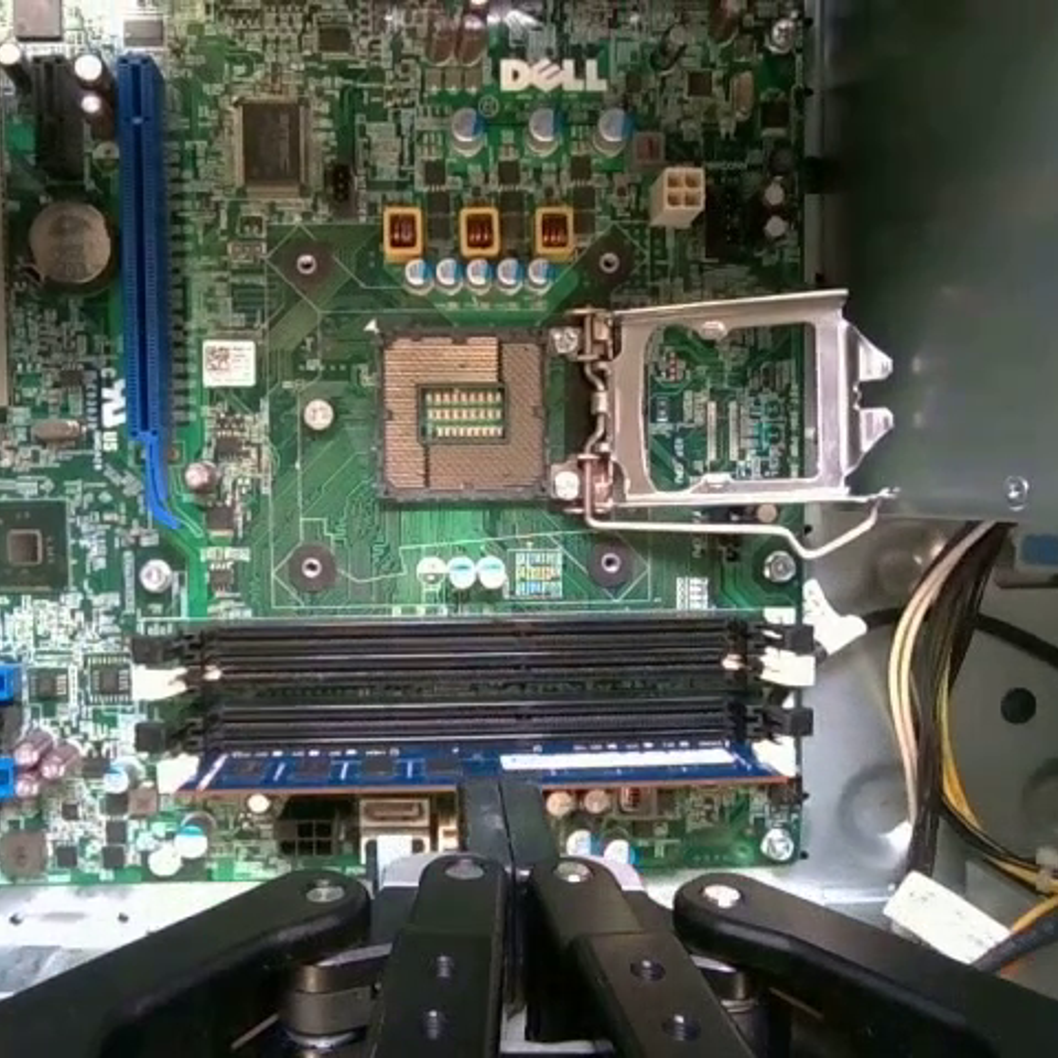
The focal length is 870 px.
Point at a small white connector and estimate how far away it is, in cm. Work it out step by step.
Location: (679, 192)
Endpoints: (676, 168), (676, 228)
Span in the image = 228 - 168 = 60 px
Actual span ≈ 1.3 cm
Distance = focal length · actual span / span in the image = 870 · 1.3 / 60 = 18.9 cm
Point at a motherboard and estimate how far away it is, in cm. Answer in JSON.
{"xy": [223, 298], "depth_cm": 21.4}
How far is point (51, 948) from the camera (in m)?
0.223
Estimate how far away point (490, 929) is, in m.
0.097
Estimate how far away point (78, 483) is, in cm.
21.6
